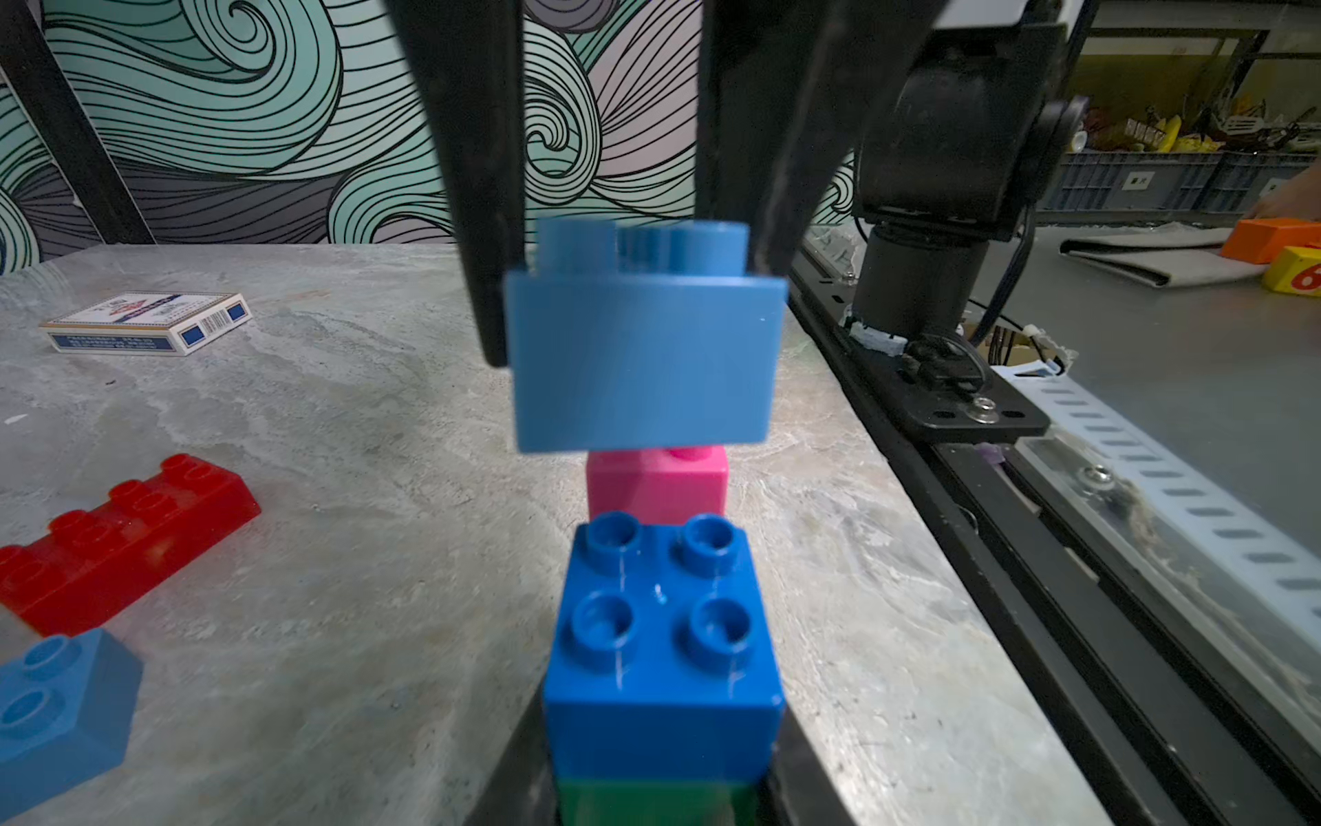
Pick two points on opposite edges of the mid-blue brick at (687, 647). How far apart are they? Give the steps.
Actual size ≈ 3.1 cm
Opposite edges: (554, 646), (771, 648)
Size in pixels = √((771 − 554)² + (648 − 646)²) = 217 px
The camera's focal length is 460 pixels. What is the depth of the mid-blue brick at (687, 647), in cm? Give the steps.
Depth = focal length × actual size / size in pixels = 460 × 3.1 / 217 = 6.6 cm
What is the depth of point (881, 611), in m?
0.15
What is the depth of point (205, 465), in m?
0.18
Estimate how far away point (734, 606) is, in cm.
6.9
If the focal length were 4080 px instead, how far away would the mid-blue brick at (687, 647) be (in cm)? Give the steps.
Depth = focal length × actual size / size in pixels = 4080 × 3.1 / 217 = 58.3 cm
